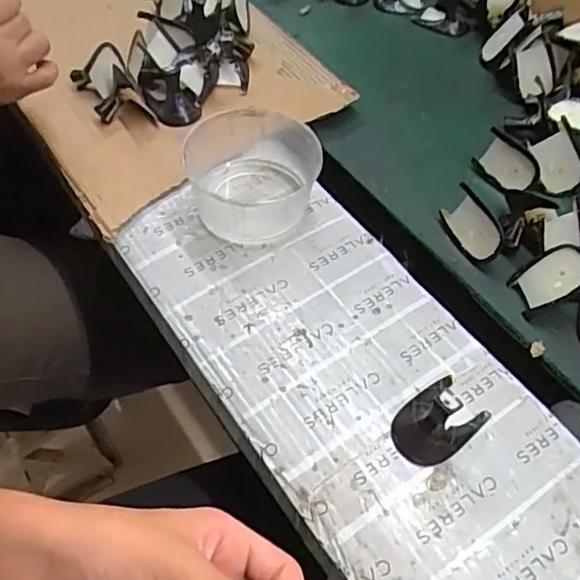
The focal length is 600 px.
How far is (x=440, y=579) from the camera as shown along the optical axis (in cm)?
38.7

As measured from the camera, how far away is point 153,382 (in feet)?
2.464

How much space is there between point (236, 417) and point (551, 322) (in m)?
0.287

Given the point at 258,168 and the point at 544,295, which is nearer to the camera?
the point at 544,295

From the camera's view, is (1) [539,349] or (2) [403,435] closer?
(2) [403,435]

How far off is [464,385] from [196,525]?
0.248 metres

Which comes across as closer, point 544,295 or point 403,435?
point 403,435

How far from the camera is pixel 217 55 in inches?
24.38

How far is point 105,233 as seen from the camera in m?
0.534

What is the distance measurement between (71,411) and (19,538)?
2.536 feet

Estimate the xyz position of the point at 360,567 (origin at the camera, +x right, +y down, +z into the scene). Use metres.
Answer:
(0.046, 0.181, 0.391)

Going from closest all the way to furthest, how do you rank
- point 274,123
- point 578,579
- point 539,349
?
point 578,579, point 539,349, point 274,123

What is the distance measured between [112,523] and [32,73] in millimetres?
431

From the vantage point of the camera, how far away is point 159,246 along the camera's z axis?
535 mm

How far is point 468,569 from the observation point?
39.1 centimetres

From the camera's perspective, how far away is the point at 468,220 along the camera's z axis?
553 millimetres

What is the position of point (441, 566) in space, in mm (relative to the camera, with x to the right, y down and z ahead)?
(98, 179, 391)

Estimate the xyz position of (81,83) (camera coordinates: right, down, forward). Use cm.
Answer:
(-22.0, -21.8, 63.6)

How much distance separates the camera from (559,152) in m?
0.599

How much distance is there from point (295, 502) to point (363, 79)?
53.8 cm

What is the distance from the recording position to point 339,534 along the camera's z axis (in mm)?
401

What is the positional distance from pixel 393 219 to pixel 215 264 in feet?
0.680

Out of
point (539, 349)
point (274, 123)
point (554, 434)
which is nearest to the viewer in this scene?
point (554, 434)
